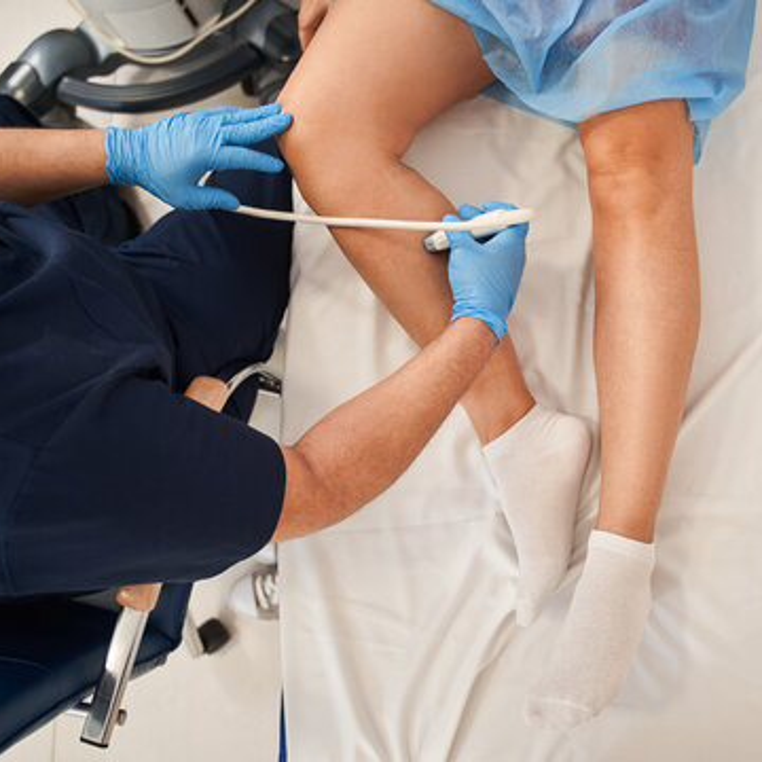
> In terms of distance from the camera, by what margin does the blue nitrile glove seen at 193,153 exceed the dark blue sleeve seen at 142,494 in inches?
Subtracting the depth of the dark blue sleeve seen at 142,494 from that of the blue nitrile glove seen at 193,153 gives 9.3in.
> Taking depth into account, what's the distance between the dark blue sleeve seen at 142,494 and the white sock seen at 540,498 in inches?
Straight-line distance, the dark blue sleeve seen at 142,494 to the white sock seen at 540,498: 16.2in.
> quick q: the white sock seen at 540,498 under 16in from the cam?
No
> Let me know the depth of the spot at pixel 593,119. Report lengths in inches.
Along the camera's viewing axis, the spot at pixel 593,119 is 37.4in out.
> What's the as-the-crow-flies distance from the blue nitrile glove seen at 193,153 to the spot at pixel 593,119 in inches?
Measured in 3D, the distance from the blue nitrile glove seen at 193,153 to the spot at pixel 593,119 is 16.5in.
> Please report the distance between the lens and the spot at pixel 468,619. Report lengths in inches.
The estimated depth of the spot at pixel 468,619 from the camera is 38.2in.
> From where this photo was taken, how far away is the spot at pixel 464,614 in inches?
The estimated depth of the spot at pixel 464,614 from the camera is 38.3in.
